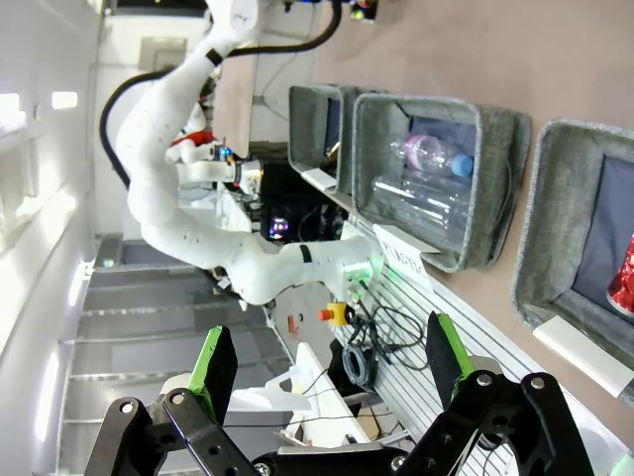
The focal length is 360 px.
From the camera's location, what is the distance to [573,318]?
0.346 meters

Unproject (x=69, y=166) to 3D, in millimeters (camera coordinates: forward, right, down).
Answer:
(4042, -3362, -1072)

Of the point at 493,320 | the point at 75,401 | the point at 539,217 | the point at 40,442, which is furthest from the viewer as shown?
the point at 75,401

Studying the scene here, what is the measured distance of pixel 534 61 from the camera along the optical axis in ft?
1.235

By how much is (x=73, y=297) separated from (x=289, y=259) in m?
4.435

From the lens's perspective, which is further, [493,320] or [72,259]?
[72,259]

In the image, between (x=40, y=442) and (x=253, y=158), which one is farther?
(x=40, y=442)

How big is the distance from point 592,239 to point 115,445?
17.96 inches

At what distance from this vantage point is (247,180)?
1923 millimetres

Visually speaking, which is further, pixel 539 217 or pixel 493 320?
pixel 493 320

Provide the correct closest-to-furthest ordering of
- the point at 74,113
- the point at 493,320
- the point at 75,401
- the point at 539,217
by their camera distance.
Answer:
the point at 539,217 < the point at 493,320 < the point at 75,401 < the point at 74,113

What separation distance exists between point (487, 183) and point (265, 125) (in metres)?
1.902

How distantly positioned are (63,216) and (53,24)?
2470 millimetres

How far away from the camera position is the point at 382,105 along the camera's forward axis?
0.604 m

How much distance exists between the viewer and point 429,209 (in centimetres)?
60.3

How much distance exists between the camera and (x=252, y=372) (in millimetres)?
4034

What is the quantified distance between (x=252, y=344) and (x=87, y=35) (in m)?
5.168

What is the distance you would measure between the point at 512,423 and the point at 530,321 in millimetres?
313

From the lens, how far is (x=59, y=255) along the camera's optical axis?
12.148 feet

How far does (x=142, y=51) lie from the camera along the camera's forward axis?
182.74 inches

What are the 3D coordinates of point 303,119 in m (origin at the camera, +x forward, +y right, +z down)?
(0.908, -0.034, -0.327)

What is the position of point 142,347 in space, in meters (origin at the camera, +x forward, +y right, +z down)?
(3.926, -2.120, 1.246)

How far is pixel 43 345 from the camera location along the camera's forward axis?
2.905 meters
